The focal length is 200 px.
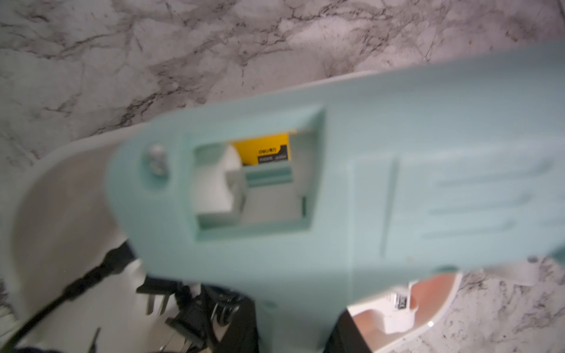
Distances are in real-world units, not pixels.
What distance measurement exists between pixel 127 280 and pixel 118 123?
11.1 centimetres

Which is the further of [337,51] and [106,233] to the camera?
[337,51]

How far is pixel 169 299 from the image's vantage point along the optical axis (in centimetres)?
15.7

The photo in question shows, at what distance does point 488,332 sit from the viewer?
0.22 meters

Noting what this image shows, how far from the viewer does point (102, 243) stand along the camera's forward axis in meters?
0.15

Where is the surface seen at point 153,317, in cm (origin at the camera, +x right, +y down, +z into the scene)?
(-10.7, 10.2, 15.5)

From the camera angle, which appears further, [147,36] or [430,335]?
[430,335]

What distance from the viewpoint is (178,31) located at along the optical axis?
0.15 meters

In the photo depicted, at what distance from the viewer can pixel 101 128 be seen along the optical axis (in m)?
0.14

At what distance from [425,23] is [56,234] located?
35.0cm

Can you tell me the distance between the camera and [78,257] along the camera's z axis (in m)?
0.14

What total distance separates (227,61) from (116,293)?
18.9cm

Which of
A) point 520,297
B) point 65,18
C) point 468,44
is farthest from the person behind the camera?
point 520,297

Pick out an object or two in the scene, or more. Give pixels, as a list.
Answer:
- teal hot melt glue gun (366,183)

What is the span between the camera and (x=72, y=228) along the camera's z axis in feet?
0.47

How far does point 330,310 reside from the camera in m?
0.06

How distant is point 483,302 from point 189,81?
0.36 m

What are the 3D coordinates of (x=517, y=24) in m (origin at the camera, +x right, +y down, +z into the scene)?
(0.244, -0.156, 0.210)
